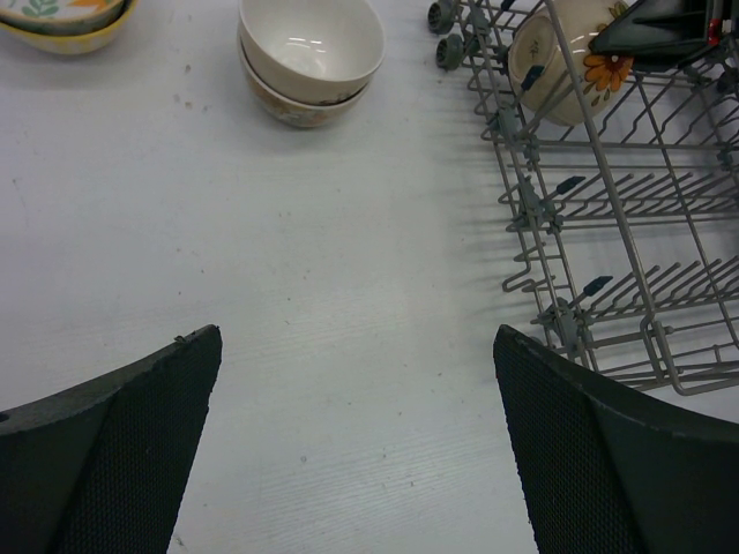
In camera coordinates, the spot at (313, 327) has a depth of 375 millimetres.
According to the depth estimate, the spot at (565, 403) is 91 millimetres from the camera.
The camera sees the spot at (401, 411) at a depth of 380 millimetres.
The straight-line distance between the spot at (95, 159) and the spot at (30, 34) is 91 millimetres.
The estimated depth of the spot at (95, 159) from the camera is 354 millimetres.
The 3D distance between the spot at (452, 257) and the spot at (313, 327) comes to 152 millimetres.
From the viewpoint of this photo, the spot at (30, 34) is 319 millimetres away.
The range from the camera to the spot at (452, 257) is 436 millimetres.
